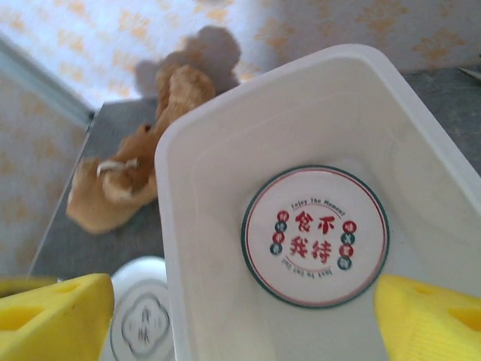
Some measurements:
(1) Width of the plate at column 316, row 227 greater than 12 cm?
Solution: Yes
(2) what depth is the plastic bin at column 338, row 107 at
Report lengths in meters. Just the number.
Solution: 0.322
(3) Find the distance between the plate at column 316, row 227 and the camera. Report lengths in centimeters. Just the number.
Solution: 37.5
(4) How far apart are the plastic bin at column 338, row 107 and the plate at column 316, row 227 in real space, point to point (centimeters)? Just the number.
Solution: 15.1
